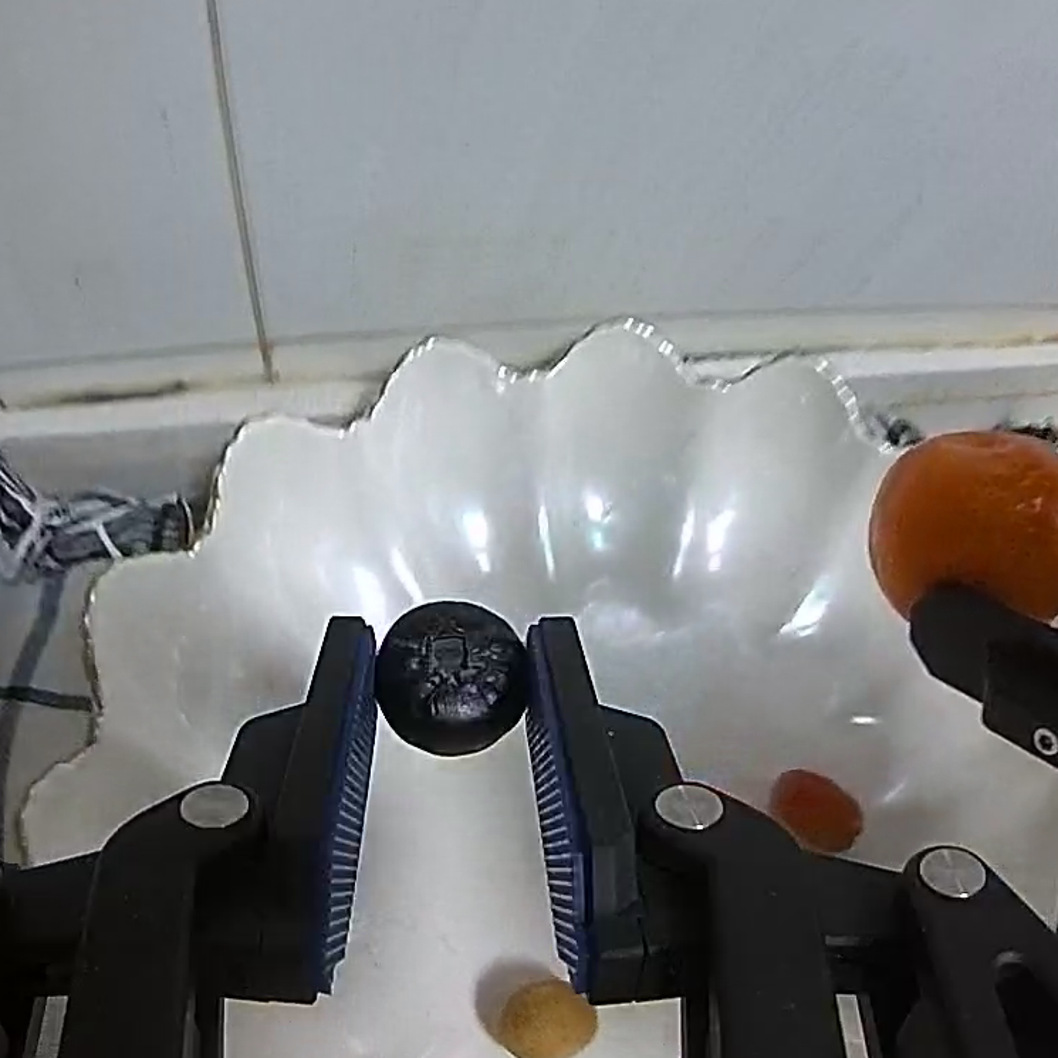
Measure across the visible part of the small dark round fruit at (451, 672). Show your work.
Real size ~ 2.1 cm
Endpoints: (451, 601), (451, 756)
Apparent size = 756 - 601 = 155 px
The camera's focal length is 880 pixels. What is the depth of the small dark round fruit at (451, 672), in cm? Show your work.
Depth = focal length * real size / apparent size = 880 * 2.1 / 155 = 11.9 cm
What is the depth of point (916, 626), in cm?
13.4
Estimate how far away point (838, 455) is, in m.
0.26
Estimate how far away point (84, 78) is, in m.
0.22
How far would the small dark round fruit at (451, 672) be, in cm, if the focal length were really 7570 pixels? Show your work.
Depth = focal length * real size / apparent size = 7570 * 2.1 / 155 = 102.6 cm
